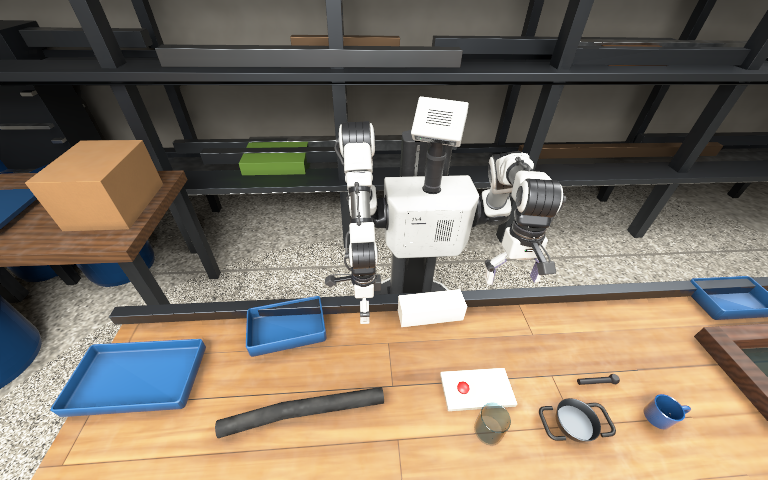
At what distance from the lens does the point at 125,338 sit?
100.6cm

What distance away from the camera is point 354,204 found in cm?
86.4

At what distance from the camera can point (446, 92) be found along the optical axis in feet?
8.665

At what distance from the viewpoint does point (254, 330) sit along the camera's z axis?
103.0 cm

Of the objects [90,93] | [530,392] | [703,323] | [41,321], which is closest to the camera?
[530,392]

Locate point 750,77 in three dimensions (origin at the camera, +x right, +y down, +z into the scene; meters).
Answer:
(1.995, -0.884, 1.859)

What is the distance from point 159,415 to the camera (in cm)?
84.8

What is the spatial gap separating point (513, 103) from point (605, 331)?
6.151 ft

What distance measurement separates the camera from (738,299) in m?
1.165

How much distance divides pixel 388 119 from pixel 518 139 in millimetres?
1149

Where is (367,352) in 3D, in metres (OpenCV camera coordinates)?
(-0.048, 0.326, 0.990)

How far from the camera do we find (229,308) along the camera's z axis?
41.20 inches

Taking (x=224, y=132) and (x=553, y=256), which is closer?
(x=553, y=256)

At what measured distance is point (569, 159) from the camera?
2578mm

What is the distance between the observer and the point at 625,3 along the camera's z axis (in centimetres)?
233.9

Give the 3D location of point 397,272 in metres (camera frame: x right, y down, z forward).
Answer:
(0.067, 0.161, 1.688)

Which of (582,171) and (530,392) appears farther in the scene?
(582,171)

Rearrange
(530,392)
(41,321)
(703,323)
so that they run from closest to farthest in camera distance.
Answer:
(530,392) → (703,323) → (41,321)

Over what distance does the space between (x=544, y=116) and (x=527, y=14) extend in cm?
69.5

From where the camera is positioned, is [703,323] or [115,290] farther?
[115,290]

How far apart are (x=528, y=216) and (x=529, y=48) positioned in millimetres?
1800

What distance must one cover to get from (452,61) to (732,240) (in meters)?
2.777

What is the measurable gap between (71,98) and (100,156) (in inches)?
46.31
